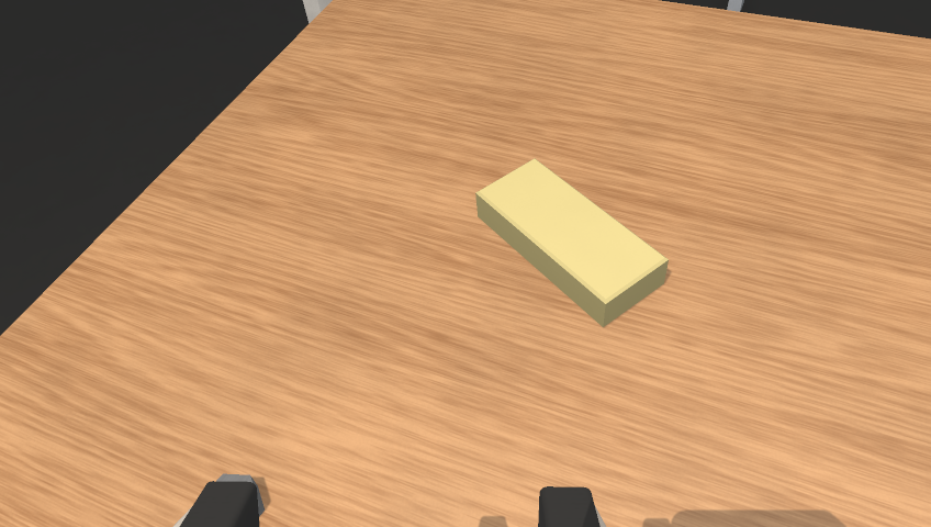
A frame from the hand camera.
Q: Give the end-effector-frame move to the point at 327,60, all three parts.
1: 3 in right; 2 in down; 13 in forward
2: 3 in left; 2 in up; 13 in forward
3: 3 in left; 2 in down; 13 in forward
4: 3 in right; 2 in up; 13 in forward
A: 2
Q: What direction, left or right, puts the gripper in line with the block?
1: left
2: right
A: 2
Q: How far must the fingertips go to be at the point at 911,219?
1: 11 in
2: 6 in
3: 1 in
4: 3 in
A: 1
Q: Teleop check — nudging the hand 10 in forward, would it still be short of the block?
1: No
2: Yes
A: 1
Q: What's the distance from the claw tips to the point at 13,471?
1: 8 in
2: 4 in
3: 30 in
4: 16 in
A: 1
